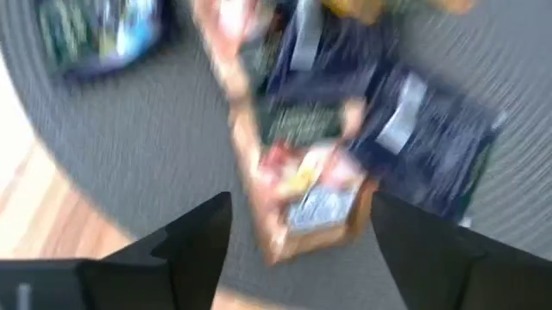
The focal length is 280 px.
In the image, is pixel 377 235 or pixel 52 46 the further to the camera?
pixel 52 46

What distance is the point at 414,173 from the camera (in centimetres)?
13.4

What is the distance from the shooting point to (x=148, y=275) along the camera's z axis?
0.051 metres

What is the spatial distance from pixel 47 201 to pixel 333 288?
142mm

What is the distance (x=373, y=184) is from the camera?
0.133 metres

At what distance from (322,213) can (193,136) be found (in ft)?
0.237

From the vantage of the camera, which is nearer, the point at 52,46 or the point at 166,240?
the point at 166,240

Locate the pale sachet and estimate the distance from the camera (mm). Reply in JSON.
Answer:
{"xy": [311, 202], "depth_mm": 127}

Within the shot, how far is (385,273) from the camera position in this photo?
0.438 ft

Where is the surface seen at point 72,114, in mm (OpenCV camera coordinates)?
(-102, -22, 137)

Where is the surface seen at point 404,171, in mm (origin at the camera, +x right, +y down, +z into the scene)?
(61, 7, 134)

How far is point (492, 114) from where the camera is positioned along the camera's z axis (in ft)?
0.481

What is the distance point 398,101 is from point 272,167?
2.75 inches

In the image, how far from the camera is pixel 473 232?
71 mm

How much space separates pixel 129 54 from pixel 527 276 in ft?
0.525

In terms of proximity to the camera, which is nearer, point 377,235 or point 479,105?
point 377,235

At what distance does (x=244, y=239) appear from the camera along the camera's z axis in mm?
133

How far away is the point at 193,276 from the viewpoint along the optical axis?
0.070m
